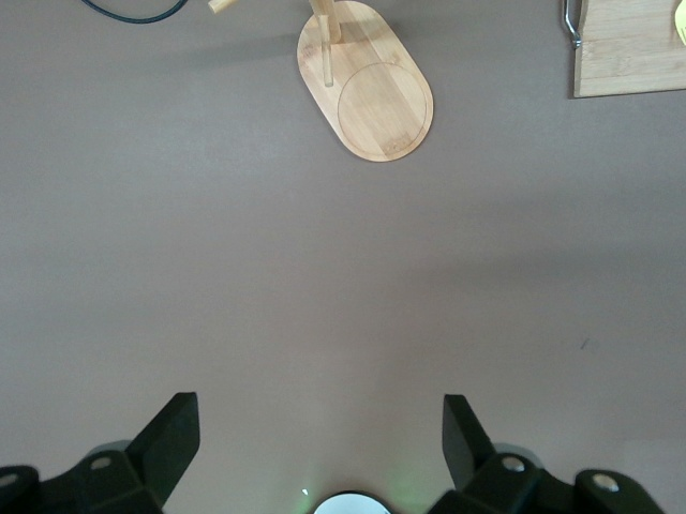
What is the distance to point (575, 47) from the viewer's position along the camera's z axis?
53.7 cm

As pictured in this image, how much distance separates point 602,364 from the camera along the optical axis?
2.091 feet

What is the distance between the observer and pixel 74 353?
26.62 inches

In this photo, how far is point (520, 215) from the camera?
0.593 metres

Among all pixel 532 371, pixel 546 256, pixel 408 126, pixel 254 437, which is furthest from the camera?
pixel 254 437

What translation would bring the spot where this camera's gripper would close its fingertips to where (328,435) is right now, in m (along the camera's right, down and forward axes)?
(-0.019, 0.226, 0.524)

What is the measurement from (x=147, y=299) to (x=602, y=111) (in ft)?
2.346

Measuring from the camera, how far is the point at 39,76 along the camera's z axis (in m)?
0.582

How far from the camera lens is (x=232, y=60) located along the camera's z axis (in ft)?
1.854

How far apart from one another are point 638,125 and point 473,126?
0.222m

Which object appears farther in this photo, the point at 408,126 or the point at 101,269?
the point at 101,269

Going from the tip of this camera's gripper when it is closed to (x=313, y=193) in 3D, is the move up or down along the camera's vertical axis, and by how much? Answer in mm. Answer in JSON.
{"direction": "up", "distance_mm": 161}

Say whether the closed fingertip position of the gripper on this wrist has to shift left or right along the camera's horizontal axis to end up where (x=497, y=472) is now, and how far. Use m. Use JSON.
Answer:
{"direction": "right", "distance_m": 0.048}

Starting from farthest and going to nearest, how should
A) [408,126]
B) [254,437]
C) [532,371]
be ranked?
[254,437] → [532,371] → [408,126]

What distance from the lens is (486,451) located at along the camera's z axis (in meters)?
0.115

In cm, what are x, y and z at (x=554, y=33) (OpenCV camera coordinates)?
(27.3, -29.9, 53.9)

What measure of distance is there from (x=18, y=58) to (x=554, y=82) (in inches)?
29.07

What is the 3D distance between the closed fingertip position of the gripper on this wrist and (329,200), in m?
0.462

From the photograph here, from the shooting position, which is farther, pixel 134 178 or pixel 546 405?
pixel 546 405

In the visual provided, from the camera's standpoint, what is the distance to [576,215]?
0.589m

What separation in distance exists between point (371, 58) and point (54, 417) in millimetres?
773

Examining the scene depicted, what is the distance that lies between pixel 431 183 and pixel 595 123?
234 millimetres

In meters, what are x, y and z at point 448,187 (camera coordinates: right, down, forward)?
(0.145, -0.105, 0.589)

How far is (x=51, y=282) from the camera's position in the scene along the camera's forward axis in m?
0.650

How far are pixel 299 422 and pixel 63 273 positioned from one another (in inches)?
17.44

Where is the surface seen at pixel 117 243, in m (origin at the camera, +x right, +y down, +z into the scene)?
(-0.350, -0.028, 0.631)

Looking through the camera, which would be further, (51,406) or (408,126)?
(51,406)
